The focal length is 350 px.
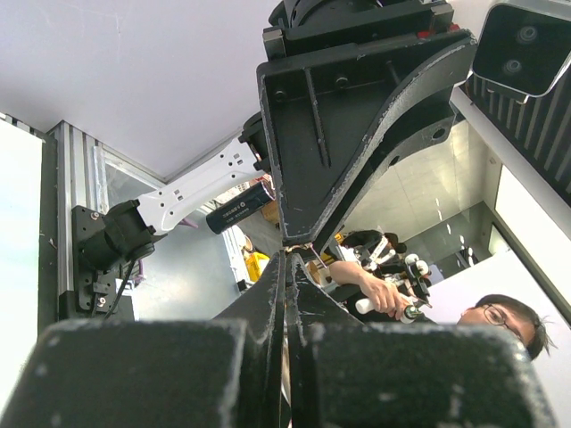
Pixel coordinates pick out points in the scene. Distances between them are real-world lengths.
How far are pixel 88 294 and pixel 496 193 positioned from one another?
16.172 ft

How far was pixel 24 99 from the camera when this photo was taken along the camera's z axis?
646 mm

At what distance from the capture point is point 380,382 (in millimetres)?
31

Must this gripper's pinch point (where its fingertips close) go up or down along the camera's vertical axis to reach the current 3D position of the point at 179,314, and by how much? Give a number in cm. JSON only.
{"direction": "down", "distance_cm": 18.2}

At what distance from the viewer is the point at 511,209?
405.7cm

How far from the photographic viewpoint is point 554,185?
3.374 m

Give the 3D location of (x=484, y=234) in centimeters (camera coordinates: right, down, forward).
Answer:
(255.0, 22.7, 451.7)

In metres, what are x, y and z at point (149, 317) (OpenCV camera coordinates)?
(-0.256, 0.186, 0.637)

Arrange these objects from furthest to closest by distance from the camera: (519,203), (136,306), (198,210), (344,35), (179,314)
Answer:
1. (519,203)
2. (198,210)
3. (179,314)
4. (136,306)
5. (344,35)

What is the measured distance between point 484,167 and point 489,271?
285.4cm

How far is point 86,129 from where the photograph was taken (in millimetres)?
744

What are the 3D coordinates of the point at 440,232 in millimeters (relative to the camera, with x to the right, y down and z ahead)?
(2039, 210, 4667)

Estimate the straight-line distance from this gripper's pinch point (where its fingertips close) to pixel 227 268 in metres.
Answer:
0.861

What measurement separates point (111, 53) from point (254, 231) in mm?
2817

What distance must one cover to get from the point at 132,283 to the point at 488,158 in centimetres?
477.7

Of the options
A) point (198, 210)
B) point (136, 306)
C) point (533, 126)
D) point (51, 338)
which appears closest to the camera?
point (51, 338)

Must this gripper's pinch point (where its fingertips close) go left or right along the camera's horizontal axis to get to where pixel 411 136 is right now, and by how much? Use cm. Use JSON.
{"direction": "right", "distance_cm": 6.9}

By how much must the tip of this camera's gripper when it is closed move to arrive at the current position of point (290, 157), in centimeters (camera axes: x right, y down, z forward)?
(0.3, -4.4, 0.6)

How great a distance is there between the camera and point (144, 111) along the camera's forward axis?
755mm

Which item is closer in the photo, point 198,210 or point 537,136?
point 198,210

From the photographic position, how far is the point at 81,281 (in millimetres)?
544

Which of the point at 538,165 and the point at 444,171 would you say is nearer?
the point at 538,165

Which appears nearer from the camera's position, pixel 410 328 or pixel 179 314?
pixel 410 328

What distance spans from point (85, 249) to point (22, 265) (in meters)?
0.093

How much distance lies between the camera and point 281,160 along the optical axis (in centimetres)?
15.5

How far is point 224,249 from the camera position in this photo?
3.395ft
